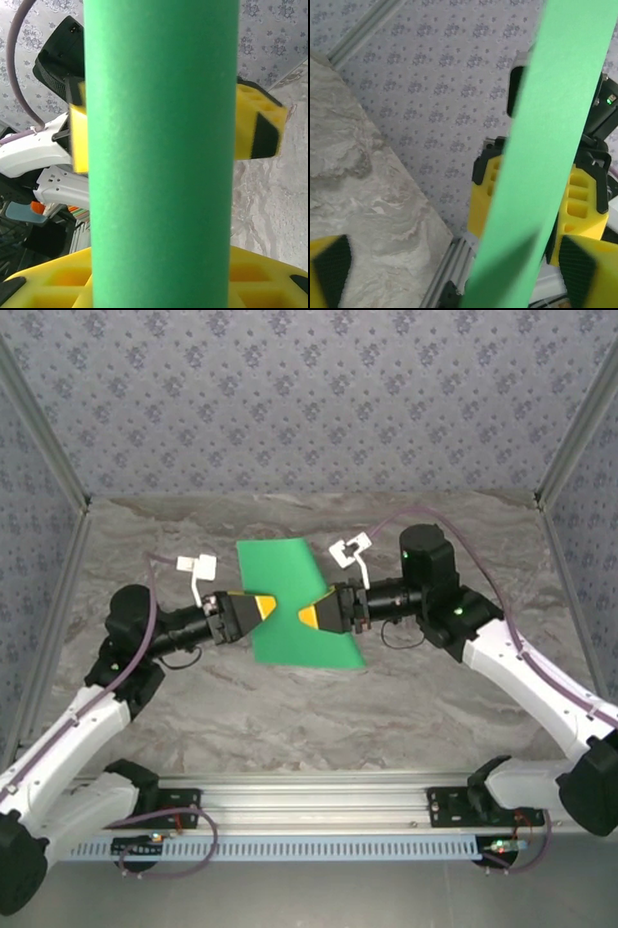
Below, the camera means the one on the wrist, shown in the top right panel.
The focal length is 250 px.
Q: What 3D move, in the hand's own frame, puts the fingertips on the sheet near (556, 128)?
A: 1.3 inches left, 1.7 inches up and 0.5 inches forward B: 1.3 inches right, 1.7 inches down and 0.5 inches forward C: 1.3 inches left, 1.7 inches down and 0.5 inches forward D: 1.3 inches right, 1.7 inches up and 0.5 inches forward
A: D
